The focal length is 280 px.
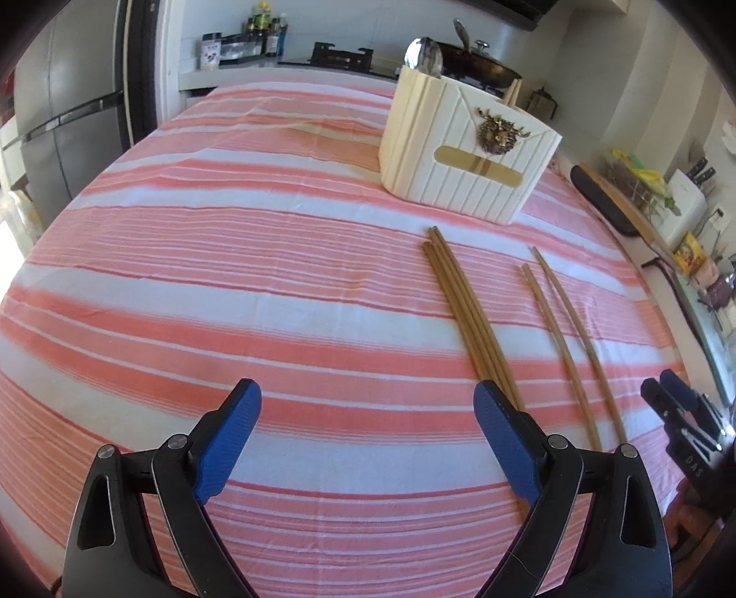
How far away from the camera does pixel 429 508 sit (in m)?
0.107

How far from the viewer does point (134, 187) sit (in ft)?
0.660

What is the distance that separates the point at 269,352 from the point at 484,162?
0.784ft

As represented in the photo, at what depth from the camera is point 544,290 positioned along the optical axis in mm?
229

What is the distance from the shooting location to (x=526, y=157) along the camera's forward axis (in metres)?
0.213

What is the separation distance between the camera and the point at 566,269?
267 millimetres

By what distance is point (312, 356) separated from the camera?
146 millimetres

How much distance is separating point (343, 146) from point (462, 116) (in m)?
0.170

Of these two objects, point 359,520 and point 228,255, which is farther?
point 228,255

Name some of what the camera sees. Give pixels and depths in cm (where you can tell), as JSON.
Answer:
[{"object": "metal spoon", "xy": [423, 55]}, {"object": "white ribbed utensil holder", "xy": [465, 147], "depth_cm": 21.4}]

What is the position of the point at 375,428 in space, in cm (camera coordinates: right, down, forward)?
(0.5, 6.1, 12.9)

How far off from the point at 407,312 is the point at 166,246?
178mm

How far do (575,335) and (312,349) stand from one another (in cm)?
22.3

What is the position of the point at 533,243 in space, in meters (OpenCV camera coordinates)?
(0.188, -0.069, 0.274)

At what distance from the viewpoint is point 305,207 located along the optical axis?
221 mm

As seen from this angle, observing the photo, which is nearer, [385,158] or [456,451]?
[456,451]

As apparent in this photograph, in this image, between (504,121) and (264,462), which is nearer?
(264,462)

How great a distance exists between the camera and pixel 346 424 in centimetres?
12.8
